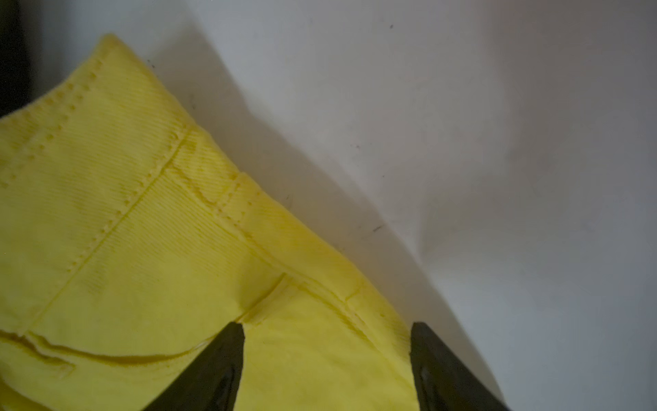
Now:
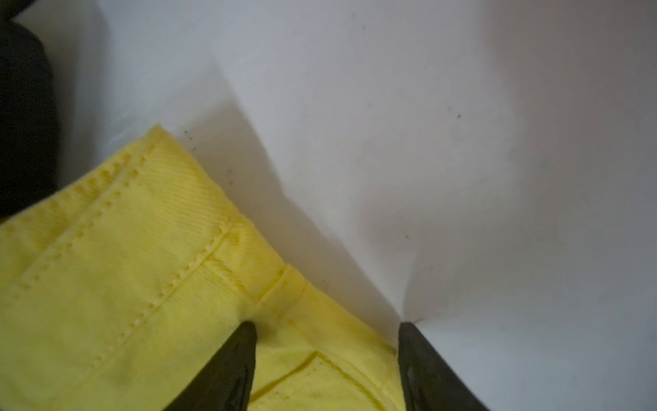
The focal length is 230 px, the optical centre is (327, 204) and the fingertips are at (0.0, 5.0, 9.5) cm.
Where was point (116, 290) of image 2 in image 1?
[85, 193]
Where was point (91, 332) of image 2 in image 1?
[66, 235]
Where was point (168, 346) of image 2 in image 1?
[135, 255]
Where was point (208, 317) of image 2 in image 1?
[170, 227]
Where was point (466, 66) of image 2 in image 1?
out of view
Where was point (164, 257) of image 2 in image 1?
[126, 161]
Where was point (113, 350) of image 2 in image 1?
[87, 255]
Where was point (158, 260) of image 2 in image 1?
[121, 164]
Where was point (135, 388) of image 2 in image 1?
[108, 298]
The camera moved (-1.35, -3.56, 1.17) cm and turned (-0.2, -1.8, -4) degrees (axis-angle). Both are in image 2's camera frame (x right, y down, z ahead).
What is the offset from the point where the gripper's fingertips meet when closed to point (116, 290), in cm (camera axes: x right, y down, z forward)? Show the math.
Same point in image 1: (85, 193)
Lens distortion: small
Without the rotation = (85, 193) rotated by (0.2, 1.8, 4) degrees = (101, 176)
Disparity in y = 176 - 290 = -114 px
Pixels from centre = 176 - 204 = -28 px
Depth = (focal length * move down - pixels from centre * move ahead) / disparity = (230 * (-3.56) - (-28) * 1.17) / (-114) = (-818.8 - (-32.76)) / (-114) = -786.04 / (-114) = 6.9 cm
Right of the camera: about -6.4 cm
Down from the camera: about 2.4 cm
Offset = (right, down, depth) - fingertips = (-6.4, 2.4, 6.9) - (0.0, 5.0, 9.5) = (-6.4, -2.6, -2.6) cm
If I closed now, would that point be between the fingertips? no
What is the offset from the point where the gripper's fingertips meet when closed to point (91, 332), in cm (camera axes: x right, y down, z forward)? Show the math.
Same point in image 1: (66, 235)
Lens distortion: small
Without the rotation = (66, 235) rotated by (0.2, 1.8, 4) degrees = (81, 216)
Disparity in y = 216 - 332 = -116 px
Pixels from centre = 216 - 204 = 12 px
Depth = (focal length * move down - pixels from centre * move ahead) / disparity = (230 * (-3.56) - 12 * 1.17) / (-116) = (-818.8 - 14.04) / (-116) = -832.84 / (-116) = 7.2 cm
Right of the camera: about -7.4 cm
Down from the camera: about 3.8 cm
Offset = (right, down, depth) - fingertips = (-7.4, 3.8, 7.2) - (0.0, 5.0, 9.5) = (-7.4, -1.2, -2.3) cm
If I closed now, would that point be between the fingertips? no
